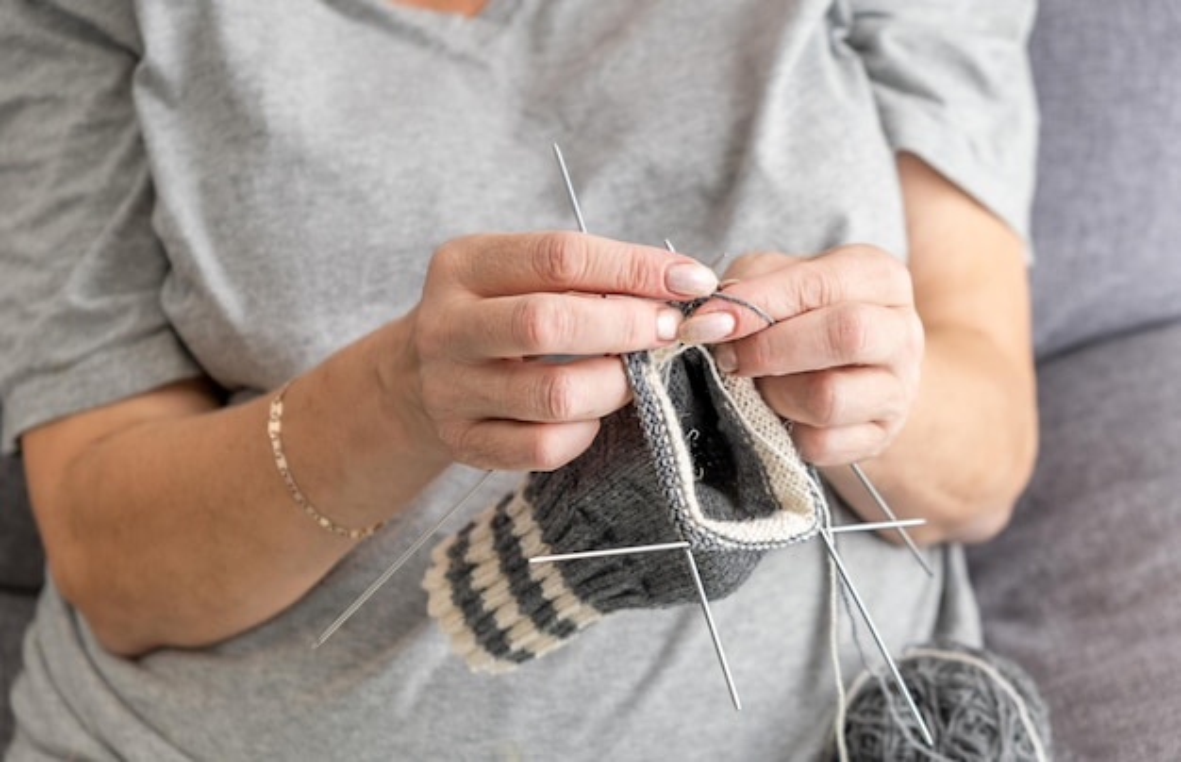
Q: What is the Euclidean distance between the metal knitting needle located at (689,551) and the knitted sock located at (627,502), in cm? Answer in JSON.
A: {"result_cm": 4.0}
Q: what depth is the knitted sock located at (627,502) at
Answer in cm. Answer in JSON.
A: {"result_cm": 64.0}
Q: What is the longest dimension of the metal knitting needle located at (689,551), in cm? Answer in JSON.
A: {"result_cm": 19.3}
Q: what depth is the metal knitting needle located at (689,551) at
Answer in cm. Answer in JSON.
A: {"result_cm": 60.8}
